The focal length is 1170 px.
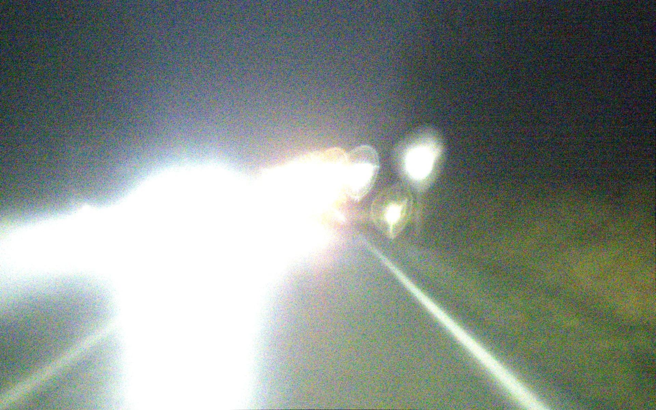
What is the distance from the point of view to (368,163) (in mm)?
36160

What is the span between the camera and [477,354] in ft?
36.2

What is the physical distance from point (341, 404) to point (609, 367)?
3.16 metres

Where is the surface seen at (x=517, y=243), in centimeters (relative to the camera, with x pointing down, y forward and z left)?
(109, 3024, -496)

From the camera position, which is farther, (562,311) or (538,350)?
(562,311)

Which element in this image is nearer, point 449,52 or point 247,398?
point 247,398

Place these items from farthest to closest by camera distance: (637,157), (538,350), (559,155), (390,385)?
(559,155) > (637,157) > (538,350) > (390,385)

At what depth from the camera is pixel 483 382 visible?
943 cm

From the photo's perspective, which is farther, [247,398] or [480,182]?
[480,182]

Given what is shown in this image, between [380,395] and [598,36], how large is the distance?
32537mm

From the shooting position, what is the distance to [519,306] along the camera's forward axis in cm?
1575

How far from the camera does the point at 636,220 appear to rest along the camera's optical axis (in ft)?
77.4

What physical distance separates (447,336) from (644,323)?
13.7 feet

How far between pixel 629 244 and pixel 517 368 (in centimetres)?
1285

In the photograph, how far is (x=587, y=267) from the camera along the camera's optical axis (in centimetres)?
2176

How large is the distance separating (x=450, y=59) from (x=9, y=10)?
53.6ft

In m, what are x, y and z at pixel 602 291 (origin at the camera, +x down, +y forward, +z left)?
(1.45, 18.86, -4.46)

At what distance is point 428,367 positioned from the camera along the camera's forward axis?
10.0 meters

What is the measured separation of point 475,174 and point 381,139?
306 cm

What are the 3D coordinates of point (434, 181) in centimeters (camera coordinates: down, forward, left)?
(-57, 3603, -334)

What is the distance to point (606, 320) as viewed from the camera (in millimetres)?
14756

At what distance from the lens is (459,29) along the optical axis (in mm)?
35700

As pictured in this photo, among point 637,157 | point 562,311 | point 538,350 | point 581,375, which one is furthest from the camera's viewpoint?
point 637,157
